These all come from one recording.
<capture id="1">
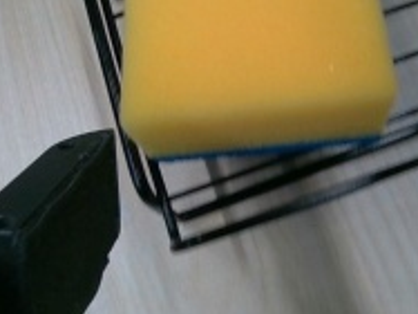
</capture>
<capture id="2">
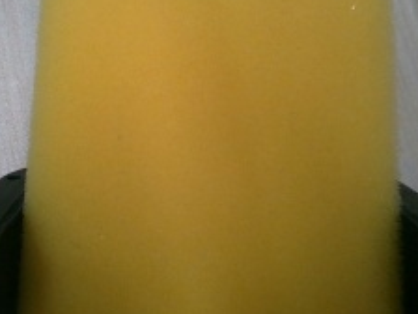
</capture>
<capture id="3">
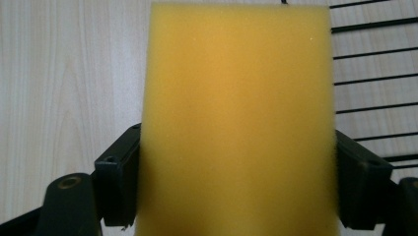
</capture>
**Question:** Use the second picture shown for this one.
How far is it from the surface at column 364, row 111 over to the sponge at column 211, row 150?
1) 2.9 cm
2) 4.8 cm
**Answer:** 1) 2.9 cm

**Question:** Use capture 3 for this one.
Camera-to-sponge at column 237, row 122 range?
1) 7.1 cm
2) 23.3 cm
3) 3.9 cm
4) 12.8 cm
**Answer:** 1) 7.1 cm

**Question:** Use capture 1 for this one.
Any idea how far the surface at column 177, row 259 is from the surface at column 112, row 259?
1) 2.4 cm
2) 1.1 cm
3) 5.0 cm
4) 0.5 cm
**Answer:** 1) 2.4 cm

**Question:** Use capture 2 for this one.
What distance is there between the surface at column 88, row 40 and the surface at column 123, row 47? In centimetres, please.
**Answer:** 0.7 cm.

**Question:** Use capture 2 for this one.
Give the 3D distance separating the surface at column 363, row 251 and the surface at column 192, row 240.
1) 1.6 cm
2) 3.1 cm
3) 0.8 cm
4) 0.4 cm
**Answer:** 2) 3.1 cm

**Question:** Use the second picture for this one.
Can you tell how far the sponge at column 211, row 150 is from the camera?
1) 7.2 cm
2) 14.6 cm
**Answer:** 1) 7.2 cm

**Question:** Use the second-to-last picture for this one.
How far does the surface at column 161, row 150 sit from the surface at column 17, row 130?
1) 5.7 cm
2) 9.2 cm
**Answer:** 1) 5.7 cm

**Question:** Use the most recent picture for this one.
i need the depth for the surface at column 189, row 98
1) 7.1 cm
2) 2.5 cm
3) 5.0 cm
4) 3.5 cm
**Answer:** 1) 7.1 cm

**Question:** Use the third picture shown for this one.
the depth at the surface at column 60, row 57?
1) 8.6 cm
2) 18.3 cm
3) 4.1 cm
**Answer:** 2) 18.3 cm

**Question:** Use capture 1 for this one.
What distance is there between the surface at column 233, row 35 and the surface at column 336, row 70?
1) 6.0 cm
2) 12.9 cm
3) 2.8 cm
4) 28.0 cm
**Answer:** 3) 2.8 cm

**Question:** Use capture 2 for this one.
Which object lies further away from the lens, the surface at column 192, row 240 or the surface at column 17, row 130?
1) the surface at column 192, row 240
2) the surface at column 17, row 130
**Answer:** 2) the surface at column 17, row 130

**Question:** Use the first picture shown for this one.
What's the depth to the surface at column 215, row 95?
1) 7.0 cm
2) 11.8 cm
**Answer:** 2) 11.8 cm

